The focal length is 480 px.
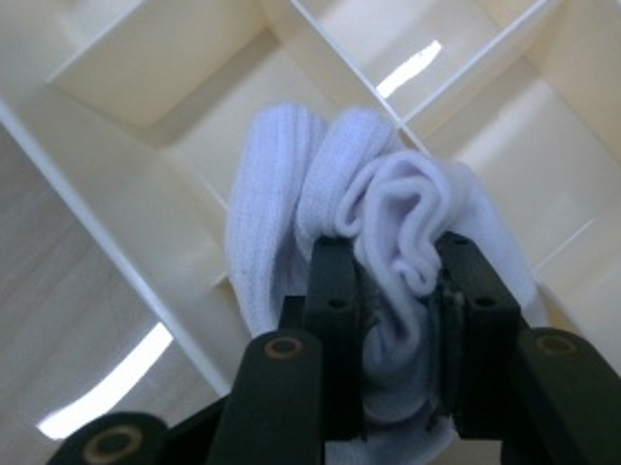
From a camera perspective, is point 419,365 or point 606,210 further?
point 606,210

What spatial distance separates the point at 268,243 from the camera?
0.094 metres

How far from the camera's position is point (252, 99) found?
0.163 metres

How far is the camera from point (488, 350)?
0.237 feet

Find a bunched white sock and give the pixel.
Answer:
(370, 199)

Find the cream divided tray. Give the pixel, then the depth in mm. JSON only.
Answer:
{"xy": [134, 70], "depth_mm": 136}

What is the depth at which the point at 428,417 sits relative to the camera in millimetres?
88

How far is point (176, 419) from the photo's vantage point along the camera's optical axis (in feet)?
0.536

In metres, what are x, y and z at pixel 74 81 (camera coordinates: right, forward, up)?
(-0.058, 0.124, 0.037)

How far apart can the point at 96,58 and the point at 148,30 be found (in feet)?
0.048

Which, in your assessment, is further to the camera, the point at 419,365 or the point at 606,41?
the point at 606,41

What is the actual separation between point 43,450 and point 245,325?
12.0 centimetres

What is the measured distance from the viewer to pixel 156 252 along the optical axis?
10.0 cm

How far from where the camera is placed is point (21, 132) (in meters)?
0.089

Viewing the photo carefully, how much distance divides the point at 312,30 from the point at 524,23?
5.1 centimetres

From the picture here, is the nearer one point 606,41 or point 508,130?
point 606,41

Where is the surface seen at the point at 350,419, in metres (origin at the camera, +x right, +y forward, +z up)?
(0.007, 0.077, -0.030)

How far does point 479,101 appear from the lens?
0.500ft

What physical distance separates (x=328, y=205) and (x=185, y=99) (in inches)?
3.69
